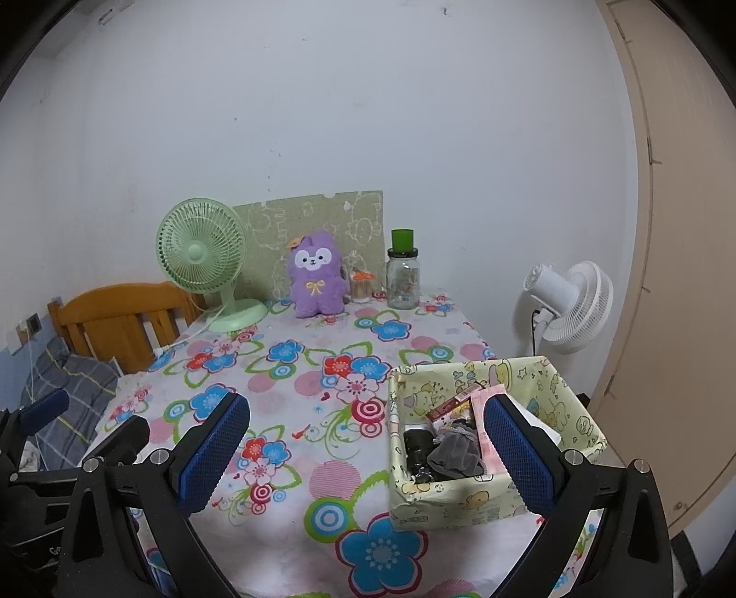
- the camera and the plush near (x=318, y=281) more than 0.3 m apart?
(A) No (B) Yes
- (B)
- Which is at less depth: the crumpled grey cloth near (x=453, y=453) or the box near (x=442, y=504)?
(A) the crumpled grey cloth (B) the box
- (B)
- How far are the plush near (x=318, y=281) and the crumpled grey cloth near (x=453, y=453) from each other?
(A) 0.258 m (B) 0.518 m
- (B)
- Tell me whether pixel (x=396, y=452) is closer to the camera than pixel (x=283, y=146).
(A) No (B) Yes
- (B)
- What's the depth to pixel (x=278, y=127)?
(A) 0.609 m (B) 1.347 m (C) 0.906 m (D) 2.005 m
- (A)
